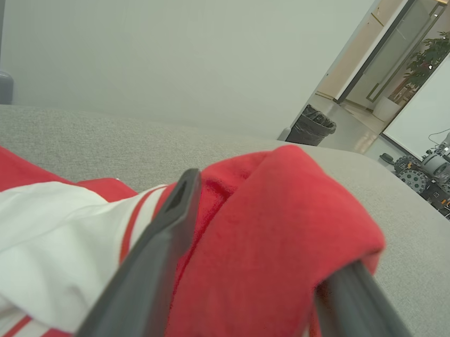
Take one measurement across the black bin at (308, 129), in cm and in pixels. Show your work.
True span ≈ 14.5 cm
Edge pixels: (296, 121), (322, 139)
Span in the image = √((322 − 296)² + (139 − 121)²) = 32 px
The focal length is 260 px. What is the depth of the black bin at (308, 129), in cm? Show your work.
Distance = focal length × true span / span in the image = 260 × 14.5 / 32 = 117.8 cm
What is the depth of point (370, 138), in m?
3.204
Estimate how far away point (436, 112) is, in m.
3.031
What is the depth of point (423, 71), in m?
3.663
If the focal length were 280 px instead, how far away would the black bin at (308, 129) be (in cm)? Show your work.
Distance = focal length × true span / span in the image = 280 × 14.5 / 32 = 126.9 cm
